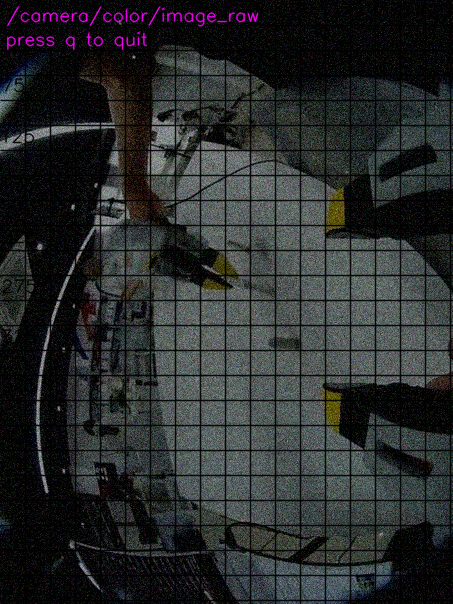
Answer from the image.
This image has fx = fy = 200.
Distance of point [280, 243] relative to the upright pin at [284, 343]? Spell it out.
eight inches

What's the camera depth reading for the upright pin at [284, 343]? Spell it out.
eleven inches

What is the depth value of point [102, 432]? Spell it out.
sixty-four inches

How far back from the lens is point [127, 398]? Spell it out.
one hundred sixteen inches

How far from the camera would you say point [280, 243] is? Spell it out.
fourteen inches

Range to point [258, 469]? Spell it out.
twelve inches

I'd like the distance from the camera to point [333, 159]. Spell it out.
eleven inches

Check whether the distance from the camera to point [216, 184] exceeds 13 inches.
yes

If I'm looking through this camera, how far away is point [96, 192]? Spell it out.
one hundred sixty-one inches

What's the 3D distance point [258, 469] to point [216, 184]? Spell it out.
thirty-eight inches

